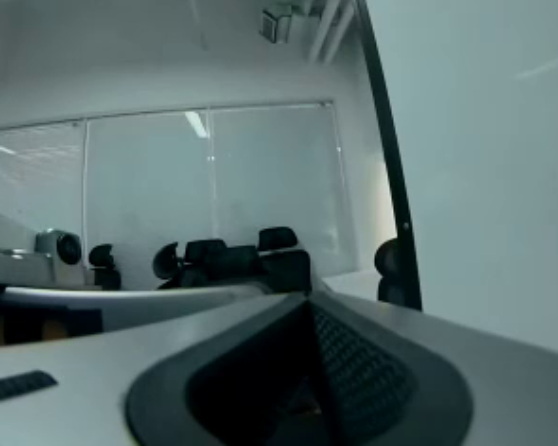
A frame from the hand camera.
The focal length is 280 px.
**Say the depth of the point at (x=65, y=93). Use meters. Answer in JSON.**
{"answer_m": 2.26}

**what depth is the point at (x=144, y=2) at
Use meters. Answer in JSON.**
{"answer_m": 2.25}

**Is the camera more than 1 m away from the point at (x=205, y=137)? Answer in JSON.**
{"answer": true}

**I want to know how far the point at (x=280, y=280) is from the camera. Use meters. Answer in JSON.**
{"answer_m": 2.32}

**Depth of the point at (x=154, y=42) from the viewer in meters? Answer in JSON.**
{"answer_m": 2.31}

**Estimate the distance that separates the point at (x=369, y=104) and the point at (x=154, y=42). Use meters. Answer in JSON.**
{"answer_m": 2.19}

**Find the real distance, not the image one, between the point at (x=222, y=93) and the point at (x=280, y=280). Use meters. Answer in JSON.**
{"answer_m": 1.71}

